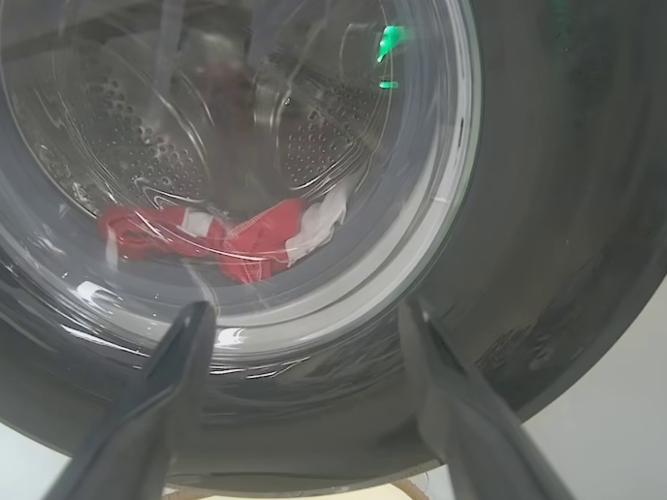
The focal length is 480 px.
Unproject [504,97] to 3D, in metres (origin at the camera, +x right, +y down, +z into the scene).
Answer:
(0.092, -0.082, 0.253)

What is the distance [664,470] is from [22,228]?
0.806 meters

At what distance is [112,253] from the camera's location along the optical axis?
34.4 centimetres

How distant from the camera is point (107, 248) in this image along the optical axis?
13.51 inches

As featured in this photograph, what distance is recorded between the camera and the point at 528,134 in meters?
0.251

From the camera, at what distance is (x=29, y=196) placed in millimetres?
304

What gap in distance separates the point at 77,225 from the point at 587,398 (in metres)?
0.762

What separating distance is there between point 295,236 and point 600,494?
0.545m

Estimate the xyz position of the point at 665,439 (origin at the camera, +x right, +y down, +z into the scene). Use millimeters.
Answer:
(483, 276, 700)

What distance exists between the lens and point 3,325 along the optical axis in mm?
289

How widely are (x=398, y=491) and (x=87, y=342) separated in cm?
30.3

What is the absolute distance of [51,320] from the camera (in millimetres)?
303

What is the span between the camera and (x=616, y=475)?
2.081 feet

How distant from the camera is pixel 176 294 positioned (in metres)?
0.344

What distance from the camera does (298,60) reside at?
310 millimetres

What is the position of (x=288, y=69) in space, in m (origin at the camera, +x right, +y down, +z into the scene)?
(-0.030, -0.124, 0.315)
